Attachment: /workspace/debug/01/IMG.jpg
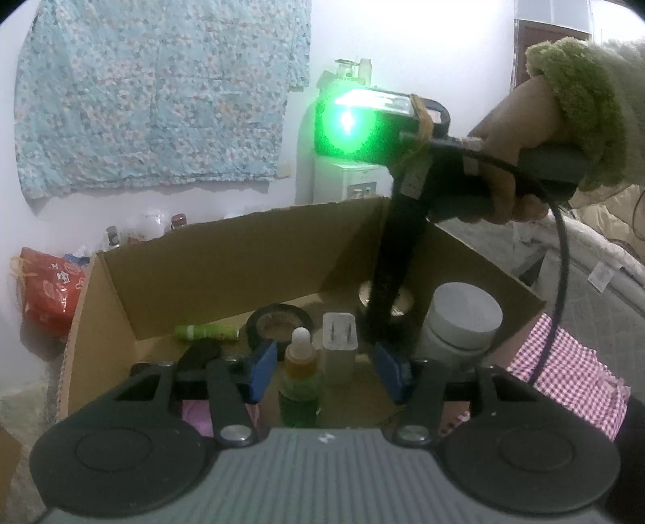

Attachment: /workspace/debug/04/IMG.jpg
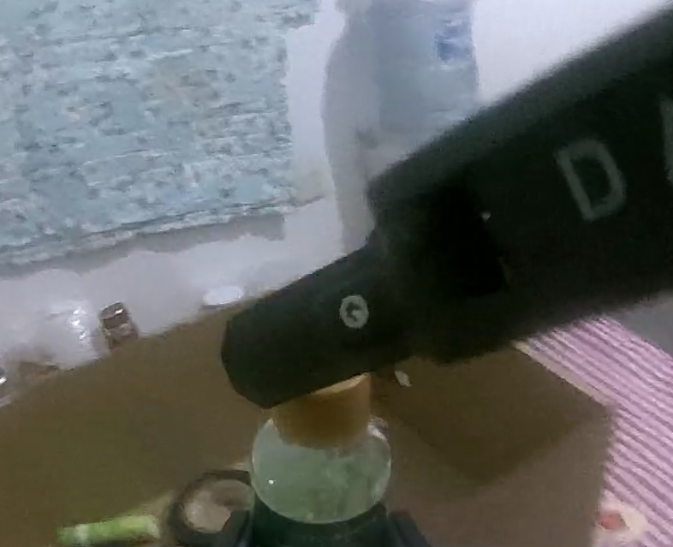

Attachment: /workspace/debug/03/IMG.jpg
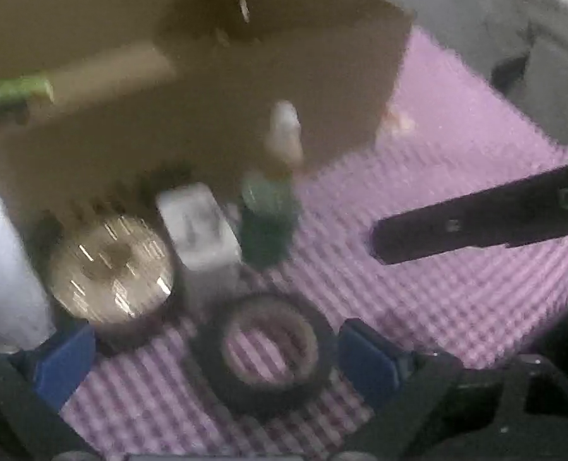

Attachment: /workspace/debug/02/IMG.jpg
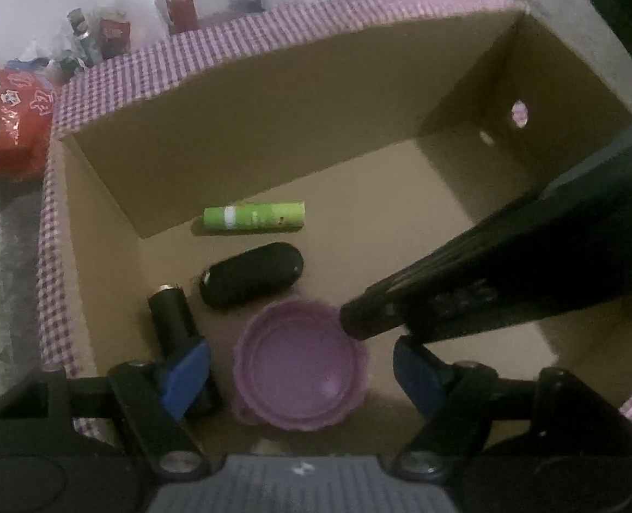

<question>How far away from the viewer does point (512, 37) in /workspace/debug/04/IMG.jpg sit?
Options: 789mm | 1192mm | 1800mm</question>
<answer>1800mm</answer>
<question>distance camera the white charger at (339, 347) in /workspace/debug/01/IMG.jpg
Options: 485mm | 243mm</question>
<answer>243mm</answer>
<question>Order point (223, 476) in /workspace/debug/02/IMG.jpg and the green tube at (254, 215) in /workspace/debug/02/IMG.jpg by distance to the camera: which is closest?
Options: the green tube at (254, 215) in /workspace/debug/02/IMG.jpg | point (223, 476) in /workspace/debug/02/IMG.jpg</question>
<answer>point (223, 476) in /workspace/debug/02/IMG.jpg</answer>
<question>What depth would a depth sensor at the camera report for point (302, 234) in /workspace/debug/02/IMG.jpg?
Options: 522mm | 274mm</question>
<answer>274mm</answer>
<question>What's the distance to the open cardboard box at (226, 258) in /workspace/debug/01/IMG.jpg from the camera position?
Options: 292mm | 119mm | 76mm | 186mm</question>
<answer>292mm</answer>
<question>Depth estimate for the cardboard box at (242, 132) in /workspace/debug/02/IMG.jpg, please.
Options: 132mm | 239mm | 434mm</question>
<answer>239mm</answer>
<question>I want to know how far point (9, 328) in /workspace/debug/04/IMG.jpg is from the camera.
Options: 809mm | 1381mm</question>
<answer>1381mm</answer>
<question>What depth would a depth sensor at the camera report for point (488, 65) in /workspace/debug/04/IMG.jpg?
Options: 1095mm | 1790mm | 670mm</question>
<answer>1790mm</answer>
